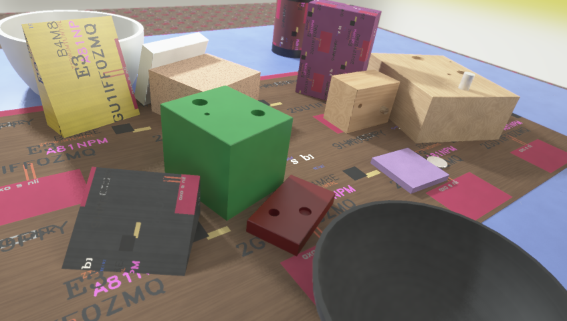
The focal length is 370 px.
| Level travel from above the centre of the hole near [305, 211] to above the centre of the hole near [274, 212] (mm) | 25 millimetres |
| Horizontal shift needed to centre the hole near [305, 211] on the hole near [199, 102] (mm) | 109 millimetres |
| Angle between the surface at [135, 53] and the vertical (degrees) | 7 deg |
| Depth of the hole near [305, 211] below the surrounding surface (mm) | 3 millimetres |
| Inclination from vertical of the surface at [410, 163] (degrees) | 90 deg |
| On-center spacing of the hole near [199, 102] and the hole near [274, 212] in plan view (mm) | 92 millimetres |
